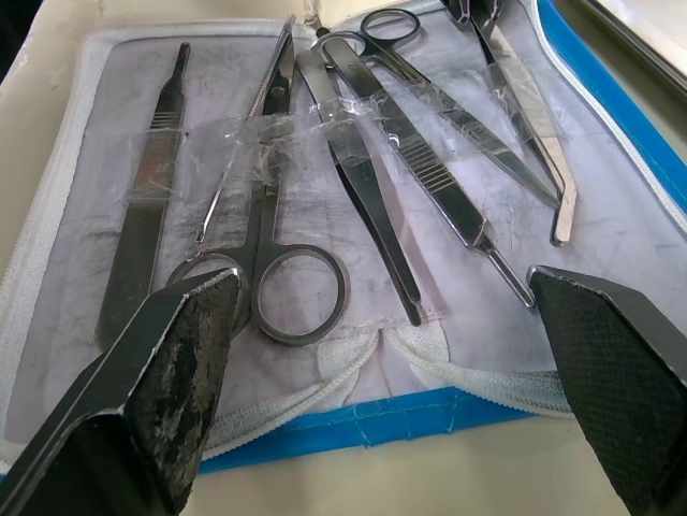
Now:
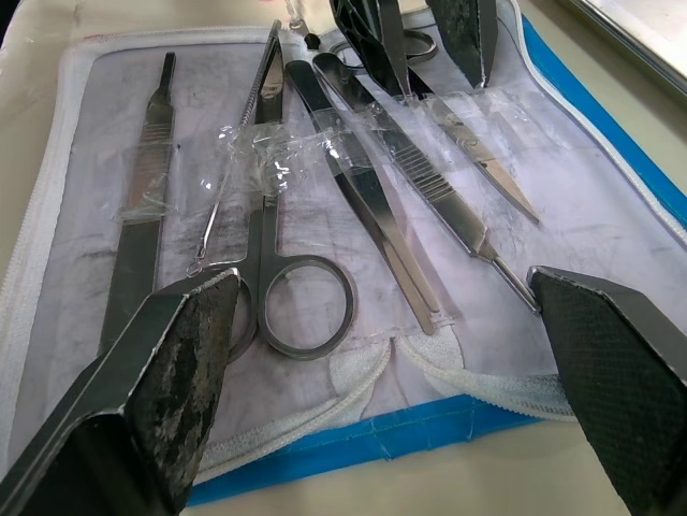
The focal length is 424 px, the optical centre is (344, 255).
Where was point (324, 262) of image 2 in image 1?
[320, 253]
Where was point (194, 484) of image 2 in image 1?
hidden
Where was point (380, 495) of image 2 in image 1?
[357, 479]
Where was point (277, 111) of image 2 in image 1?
[285, 103]
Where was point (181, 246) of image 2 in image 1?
[183, 230]
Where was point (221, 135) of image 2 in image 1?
[228, 125]
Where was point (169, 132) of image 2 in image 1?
[178, 120]
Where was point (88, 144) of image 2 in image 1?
[100, 128]
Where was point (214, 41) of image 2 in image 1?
[228, 33]
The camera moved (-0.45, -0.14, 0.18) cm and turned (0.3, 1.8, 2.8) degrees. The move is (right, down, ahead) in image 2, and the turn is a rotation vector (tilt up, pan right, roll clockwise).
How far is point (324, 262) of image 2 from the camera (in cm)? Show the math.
In image 1: (320, 253)
Lens distortion: small
Corrected for the turn = (320, 253) rotated by (-0.3, -1.8, -2.8) degrees = (307, 257)
Shift in x = 307 - 324 = -17 px
Pixels from centre = 307 - 344 = -37 px
Depth = (focal length * move right - pixels from centre * move ahead) / shift = (424 * (-0.45) - (-37) * 0.18) / (-17) = (-190.8 - (-6.66)) / (-17) = -184.14 / (-17) = 10.8 cm
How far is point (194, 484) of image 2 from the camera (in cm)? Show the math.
In image 1: hidden, so can't triangulate
Estimated depth ~ 7.6 cm
